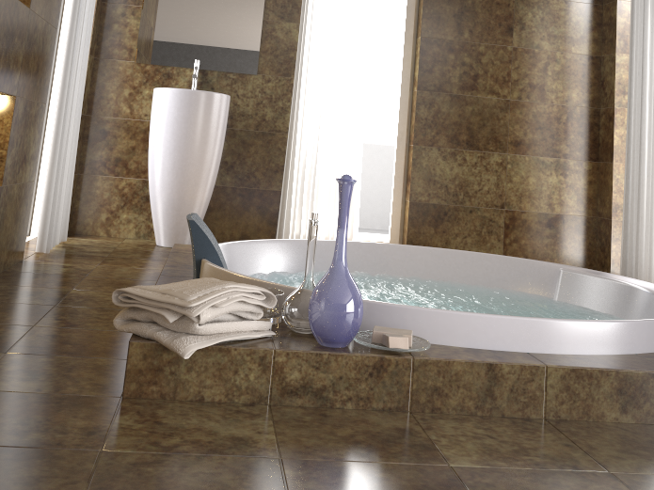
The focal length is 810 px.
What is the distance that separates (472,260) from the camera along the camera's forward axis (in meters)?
3.91

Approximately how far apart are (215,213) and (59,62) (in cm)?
132

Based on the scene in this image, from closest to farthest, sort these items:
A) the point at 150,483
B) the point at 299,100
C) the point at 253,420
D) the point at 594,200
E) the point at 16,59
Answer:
the point at 150,483
the point at 253,420
the point at 16,59
the point at 299,100
the point at 594,200

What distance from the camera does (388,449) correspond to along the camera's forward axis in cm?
184

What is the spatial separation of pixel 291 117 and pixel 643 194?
215cm

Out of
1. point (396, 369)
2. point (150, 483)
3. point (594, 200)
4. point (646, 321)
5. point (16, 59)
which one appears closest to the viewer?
point (150, 483)

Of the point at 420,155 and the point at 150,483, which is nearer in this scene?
the point at 150,483

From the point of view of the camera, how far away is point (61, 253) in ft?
13.8

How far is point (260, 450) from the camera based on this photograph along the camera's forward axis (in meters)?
1.76

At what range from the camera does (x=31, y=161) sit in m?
3.71

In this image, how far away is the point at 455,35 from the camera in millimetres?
5253

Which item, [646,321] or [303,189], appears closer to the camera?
[646,321]

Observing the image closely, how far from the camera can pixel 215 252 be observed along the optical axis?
112 inches

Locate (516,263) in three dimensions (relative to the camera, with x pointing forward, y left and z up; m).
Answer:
(3.83, -0.85, -0.08)

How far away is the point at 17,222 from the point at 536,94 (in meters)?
3.35

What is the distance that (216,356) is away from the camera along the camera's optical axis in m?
2.03

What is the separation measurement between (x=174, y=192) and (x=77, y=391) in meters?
2.79

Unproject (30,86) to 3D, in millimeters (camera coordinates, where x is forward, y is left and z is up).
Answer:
(3448, 1272, 662)

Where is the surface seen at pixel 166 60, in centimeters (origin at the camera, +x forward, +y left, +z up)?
(502, 102, 113)

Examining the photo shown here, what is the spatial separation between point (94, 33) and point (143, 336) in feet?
10.9

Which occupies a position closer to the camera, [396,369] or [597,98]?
[396,369]

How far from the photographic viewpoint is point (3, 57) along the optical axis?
2953 millimetres

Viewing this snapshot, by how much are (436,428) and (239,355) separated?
47 centimetres
